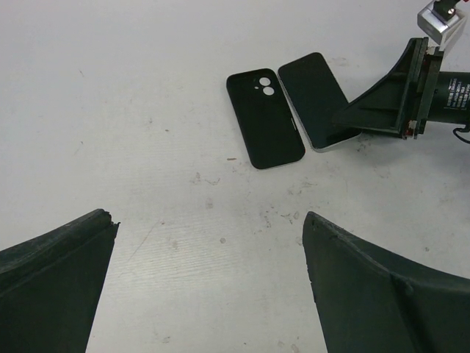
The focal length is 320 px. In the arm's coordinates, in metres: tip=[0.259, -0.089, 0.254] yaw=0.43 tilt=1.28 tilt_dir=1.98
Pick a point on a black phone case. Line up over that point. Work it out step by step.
Black phone case: at (275, 147)
Going straight down, the gripper lands at: (198, 273)
Error right in the picture ≈ 0.098 m
Error up in the picture ≈ 0.166 m
Picture right, in the arm's axes = (cos(yaw), sin(yaw)) = (cos(0.43), sin(0.43)) = (0.909, 0.417)
Picture up, in the arm's axes = (-sin(yaw), cos(yaw)) = (-0.417, 0.909)
Move = error right × picture right + error up × picture up = 0.098 × (0.909, 0.417) + 0.166 × (-0.417, 0.909) = (0.020, 0.192) m
Goal = tip + move = (0.259, -0.089) + (0.020, 0.192) = (0.279, 0.103) m
Distance to move = √(0.020² + 0.192²) = 0.193 m
Already lined up (within 0.02 m)? 0.193 ≥ 0.02, so no
